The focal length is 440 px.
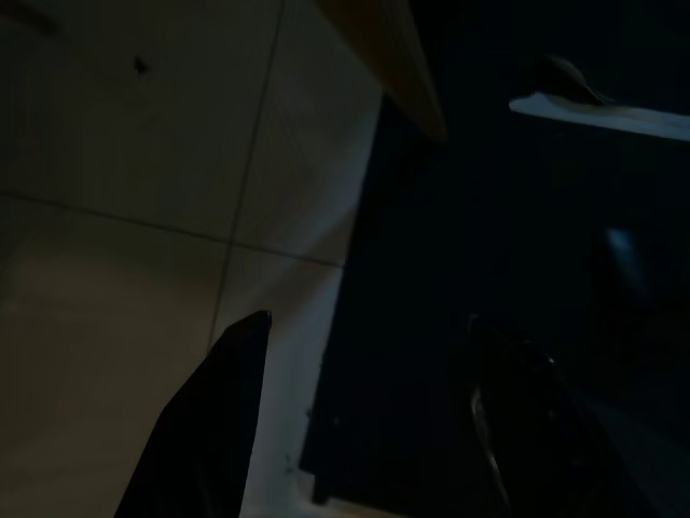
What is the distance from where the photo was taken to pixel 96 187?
0.838 meters

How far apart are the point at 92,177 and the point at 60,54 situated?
0.251 m

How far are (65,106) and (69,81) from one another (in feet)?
0.161

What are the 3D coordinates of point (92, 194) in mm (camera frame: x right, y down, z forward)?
(-492, -121, 838)

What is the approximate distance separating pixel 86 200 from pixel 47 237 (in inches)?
4.12

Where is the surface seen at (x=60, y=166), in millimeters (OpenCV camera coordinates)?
(-555, -176, 842)

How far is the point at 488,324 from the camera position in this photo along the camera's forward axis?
0.331ft

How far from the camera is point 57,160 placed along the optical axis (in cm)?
84.3

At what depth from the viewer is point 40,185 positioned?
84.3cm

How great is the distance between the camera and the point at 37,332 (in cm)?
82.8

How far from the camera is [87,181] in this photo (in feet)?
2.753

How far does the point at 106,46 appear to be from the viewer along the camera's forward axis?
0.845 meters

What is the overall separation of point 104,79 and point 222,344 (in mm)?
947

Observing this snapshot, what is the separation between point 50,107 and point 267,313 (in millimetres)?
978

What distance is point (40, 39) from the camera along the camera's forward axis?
85.5cm

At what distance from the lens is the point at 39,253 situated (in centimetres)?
83.9

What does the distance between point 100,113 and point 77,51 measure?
0.436 ft

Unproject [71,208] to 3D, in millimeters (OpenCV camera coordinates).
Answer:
(-532, -94, 840)
